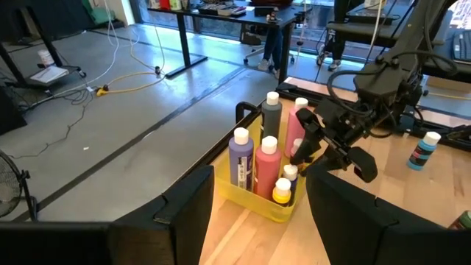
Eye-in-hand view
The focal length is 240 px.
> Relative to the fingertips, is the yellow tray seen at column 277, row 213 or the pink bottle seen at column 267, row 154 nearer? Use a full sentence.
Between the yellow tray seen at column 277, row 213 and the pink bottle seen at column 267, row 154, the end effector is closest to the pink bottle.
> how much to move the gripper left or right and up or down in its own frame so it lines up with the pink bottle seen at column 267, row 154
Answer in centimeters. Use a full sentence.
The sideways and vertical offset from the gripper's axis to the pink bottle seen at column 267, row 154 is 4.3 cm right and 12.6 cm down.
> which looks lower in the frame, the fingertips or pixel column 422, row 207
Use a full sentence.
Pixel column 422, row 207 is lower in the frame.
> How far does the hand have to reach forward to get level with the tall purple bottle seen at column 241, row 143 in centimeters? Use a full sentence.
The remaining forward travel before the fingers are even with the tall purple bottle seen at column 241, row 143 is 32.4 cm.
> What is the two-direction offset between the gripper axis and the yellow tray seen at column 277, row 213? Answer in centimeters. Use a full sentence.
In the end effector's frame, pointing the fingers straight at the yellow tray seen at column 277, row 213 calls for a shift of 6.4 cm right and 24.2 cm down.
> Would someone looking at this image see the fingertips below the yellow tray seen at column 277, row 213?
No.
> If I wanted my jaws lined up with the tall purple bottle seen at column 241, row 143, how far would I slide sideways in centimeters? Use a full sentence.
Laterally, the tall purple bottle seen at column 241, row 143 lies away from the gripper tips by 0.5 cm left.
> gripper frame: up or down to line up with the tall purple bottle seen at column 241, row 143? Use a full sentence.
In the gripper's frame, the vertical direction toward the tall purple bottle seen at column 241, row 143 is down.
